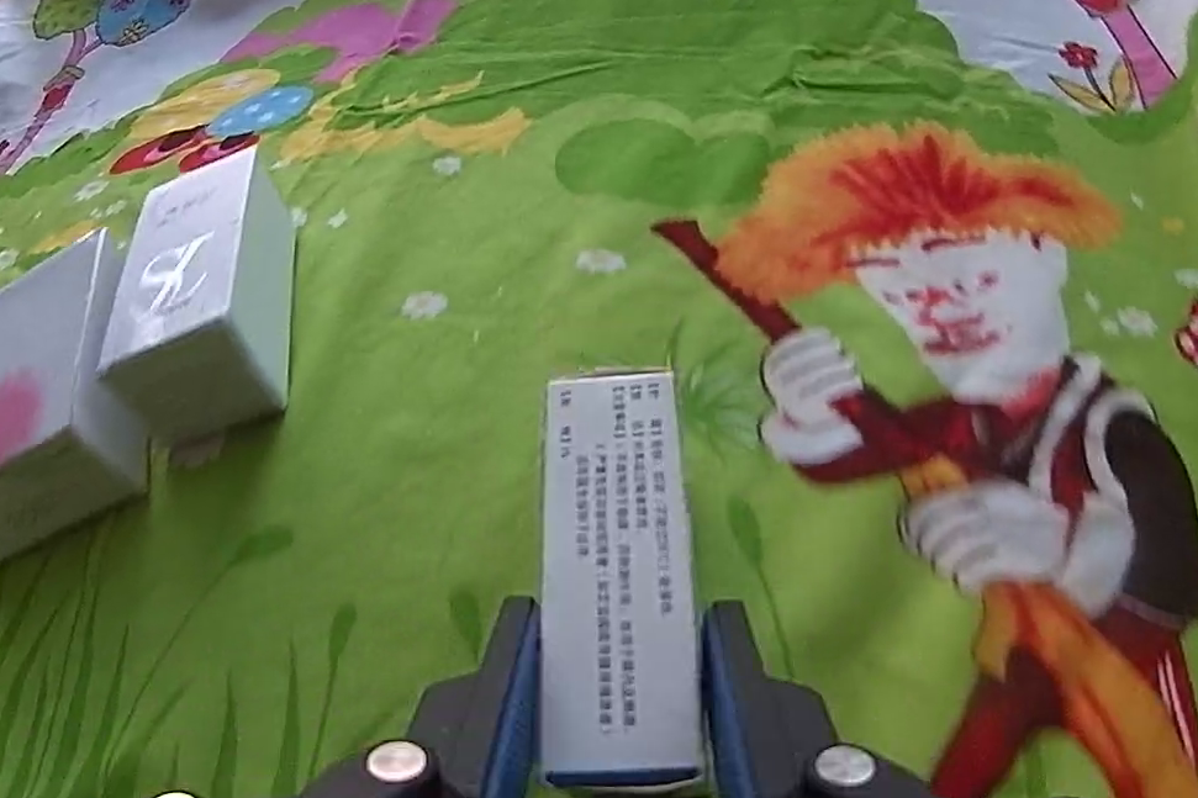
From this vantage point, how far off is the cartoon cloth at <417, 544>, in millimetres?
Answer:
161 millimetres
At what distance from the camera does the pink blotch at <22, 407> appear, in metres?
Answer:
0.152 metres
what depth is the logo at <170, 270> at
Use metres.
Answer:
0.172 metres
